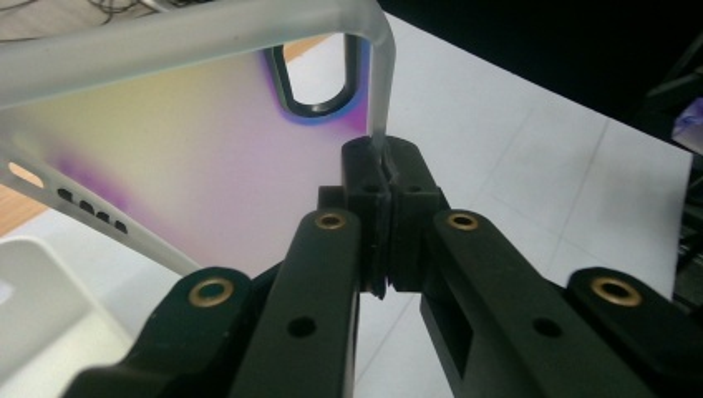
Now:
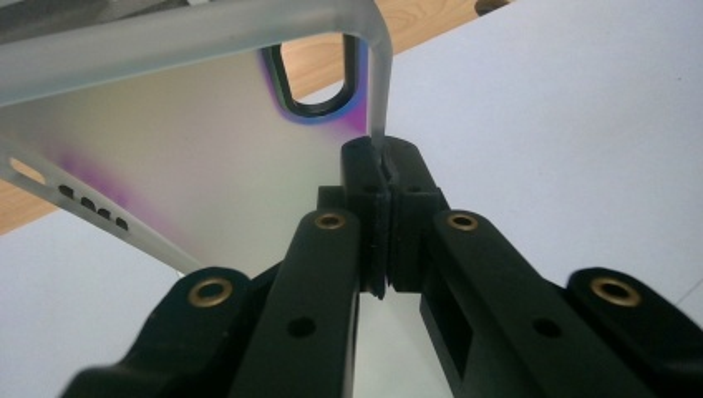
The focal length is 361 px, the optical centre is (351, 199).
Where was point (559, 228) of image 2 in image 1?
hidden
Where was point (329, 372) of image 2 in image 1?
on the gripper
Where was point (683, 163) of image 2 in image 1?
hidden
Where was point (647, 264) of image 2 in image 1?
hidden
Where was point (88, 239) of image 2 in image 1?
out of view
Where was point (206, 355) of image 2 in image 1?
on the gripper
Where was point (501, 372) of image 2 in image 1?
on the gripper
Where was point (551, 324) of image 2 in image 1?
on the gripper
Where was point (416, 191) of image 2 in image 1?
on the gripper
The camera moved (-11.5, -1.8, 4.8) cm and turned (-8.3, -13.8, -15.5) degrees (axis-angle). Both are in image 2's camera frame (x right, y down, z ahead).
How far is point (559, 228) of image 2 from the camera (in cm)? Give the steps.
Same point in image 1: hidden, so can't triangulate
Estimated depth ≈ 27.6 cm
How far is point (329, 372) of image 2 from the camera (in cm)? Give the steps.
Same point in image 1: it moves with the camera, so can't triangulate
Estimated depth ≈ 4.8 cm
